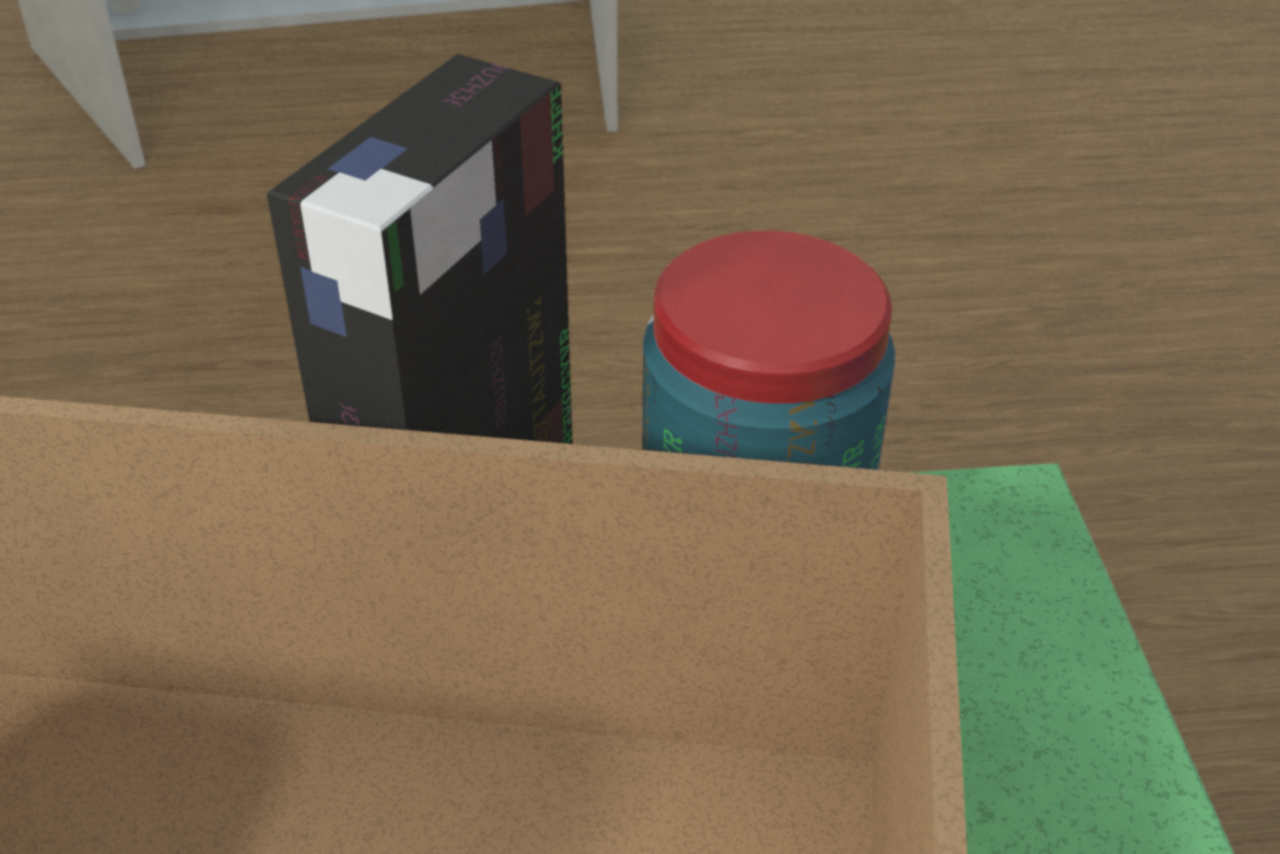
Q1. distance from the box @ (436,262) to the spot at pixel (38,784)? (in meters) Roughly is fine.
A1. approximately 0.21m

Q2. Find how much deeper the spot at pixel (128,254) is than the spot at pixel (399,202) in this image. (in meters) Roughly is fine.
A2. approximately 1.37m

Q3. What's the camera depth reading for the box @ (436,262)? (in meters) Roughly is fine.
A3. approximately 0.39m

